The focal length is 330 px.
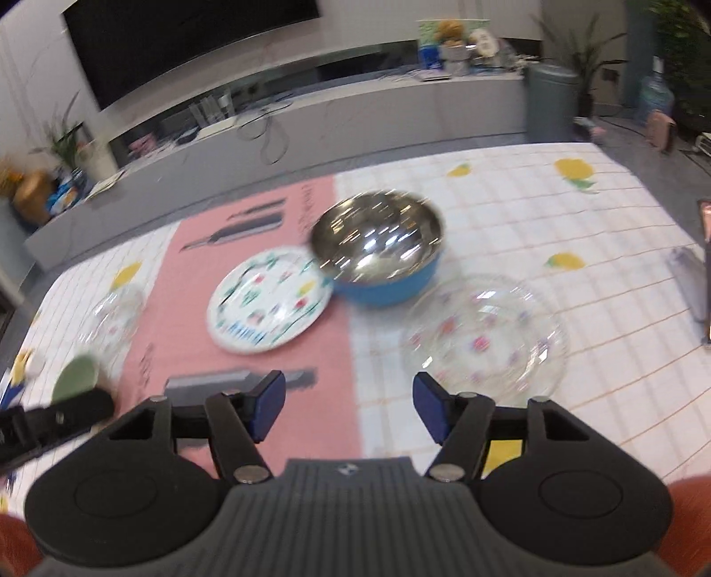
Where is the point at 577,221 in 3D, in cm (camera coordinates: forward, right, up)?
(33.2, 28.0, 9.6)

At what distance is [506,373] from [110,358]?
1.437 feet

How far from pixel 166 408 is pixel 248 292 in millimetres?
282

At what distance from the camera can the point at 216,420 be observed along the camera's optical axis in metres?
0.08

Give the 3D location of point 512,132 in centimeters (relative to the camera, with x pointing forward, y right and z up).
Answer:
(130.0, 76.9, 79.5)

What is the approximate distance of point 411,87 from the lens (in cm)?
116.0

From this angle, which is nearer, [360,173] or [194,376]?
[194,376]

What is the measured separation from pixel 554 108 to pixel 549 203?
1.12 meters

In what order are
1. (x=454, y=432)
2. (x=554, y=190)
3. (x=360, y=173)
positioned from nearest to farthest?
1. (x=454, y=432)
2. (x=554, y=190)
3. (x=360, y=173)

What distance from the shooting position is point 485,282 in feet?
0.99

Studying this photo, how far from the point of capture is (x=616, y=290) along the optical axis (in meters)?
0.26

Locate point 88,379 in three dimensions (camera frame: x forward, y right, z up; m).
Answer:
(0.274, -0.288, -0.088)

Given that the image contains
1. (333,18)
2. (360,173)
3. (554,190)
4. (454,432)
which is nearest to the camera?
(454,432)

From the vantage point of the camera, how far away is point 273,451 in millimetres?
236

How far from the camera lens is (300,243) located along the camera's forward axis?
1.306 ft

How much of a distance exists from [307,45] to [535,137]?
3.658 feet

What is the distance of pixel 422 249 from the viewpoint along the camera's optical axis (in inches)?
10.73

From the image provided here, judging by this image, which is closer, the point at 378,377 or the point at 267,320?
the point at 378,377

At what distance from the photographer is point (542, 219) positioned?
0.35m

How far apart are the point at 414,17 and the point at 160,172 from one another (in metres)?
1.38

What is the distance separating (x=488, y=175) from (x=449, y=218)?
0.12 m

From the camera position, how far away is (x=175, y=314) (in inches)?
14.29

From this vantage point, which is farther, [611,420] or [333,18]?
[333,18]
